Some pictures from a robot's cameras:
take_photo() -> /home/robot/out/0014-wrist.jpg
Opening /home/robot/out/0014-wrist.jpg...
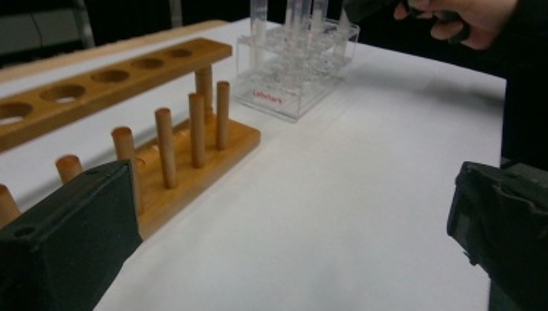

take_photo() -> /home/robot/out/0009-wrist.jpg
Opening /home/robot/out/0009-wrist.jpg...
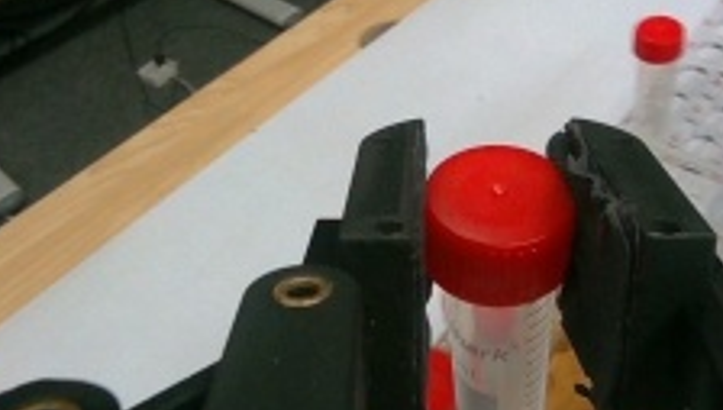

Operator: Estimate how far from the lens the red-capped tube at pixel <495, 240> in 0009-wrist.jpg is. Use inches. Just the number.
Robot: 3.1
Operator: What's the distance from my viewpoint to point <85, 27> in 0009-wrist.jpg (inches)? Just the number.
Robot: 74.8
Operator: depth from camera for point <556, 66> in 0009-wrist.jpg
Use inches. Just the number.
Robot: 18.6
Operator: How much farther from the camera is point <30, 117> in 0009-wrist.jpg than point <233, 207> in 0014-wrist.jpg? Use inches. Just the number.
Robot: 56.1
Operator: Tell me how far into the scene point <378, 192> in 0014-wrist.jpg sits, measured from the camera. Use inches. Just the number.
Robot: 10.1
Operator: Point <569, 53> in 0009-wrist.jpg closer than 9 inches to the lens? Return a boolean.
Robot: False
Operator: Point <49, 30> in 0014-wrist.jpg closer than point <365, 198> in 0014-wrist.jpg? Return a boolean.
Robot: False
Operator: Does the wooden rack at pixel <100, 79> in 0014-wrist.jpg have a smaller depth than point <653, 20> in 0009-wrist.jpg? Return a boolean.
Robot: True
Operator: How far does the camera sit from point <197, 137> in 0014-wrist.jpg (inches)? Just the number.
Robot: 8.8
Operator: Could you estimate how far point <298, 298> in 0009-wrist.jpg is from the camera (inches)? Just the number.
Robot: 2.8
